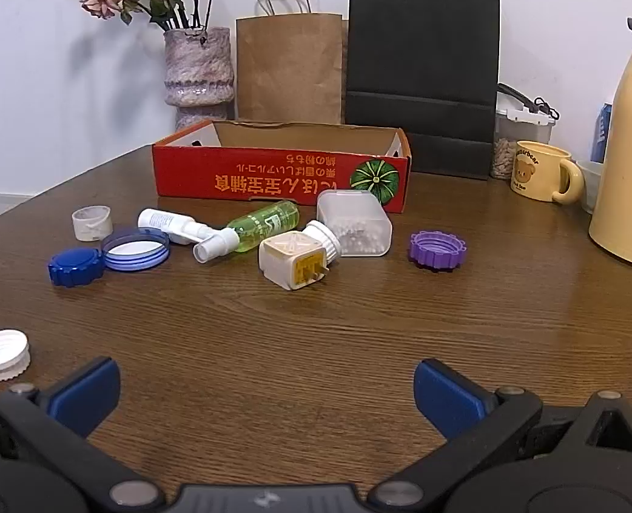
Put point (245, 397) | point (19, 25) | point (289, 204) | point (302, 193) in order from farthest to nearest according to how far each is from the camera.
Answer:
point (19, 25) > point (302, 193) > point (289, 204) > point (245, 397)

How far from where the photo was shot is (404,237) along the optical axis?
0.480 metres

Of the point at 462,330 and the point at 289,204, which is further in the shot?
the point at 289,204

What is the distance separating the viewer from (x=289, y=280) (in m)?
0.362

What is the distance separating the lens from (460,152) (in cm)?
72.0

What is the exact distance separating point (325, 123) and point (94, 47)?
58.2cm

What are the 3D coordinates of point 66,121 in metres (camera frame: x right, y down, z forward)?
(-0.611, -0.339, 0.958)

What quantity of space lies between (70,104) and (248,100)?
488 millimetres

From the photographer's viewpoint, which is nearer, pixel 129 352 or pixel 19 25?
pixel 129 352

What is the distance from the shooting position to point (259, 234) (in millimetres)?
429

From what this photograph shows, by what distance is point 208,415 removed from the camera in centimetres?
23.9

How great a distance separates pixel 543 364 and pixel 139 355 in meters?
0.281

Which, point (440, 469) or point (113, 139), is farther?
point (113, 139)

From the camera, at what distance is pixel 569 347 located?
0.304m

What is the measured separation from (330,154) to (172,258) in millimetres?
226

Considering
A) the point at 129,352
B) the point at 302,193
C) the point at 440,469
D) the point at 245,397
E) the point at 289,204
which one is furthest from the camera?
the point at 302,193

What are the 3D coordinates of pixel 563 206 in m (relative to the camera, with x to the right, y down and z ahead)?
(0.388, -0.076, 0.624)

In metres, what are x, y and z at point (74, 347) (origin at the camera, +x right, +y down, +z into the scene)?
(-0.169, 0.065, 0.280)

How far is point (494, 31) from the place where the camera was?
626mm

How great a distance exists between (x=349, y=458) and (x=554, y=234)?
433 mm

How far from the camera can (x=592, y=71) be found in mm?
709

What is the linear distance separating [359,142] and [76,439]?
716 mm

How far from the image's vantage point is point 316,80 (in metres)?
0.760
